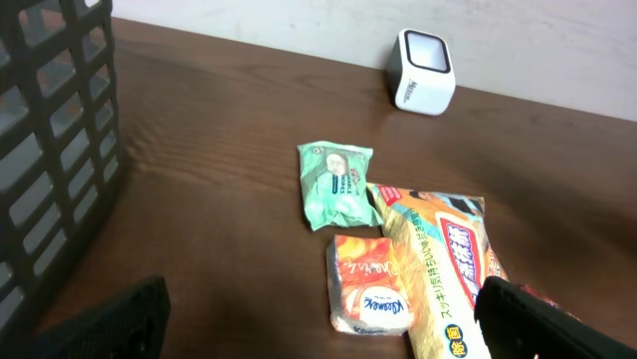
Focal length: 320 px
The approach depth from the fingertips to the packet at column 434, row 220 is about 152mm.
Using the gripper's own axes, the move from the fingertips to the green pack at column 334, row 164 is 14mm to the right, 53mm down and 221mm forward.
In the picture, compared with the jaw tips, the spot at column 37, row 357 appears lower.
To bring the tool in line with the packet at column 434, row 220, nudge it right.
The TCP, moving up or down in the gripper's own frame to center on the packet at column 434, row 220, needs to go 74mm down.
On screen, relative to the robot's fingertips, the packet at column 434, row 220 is higher.
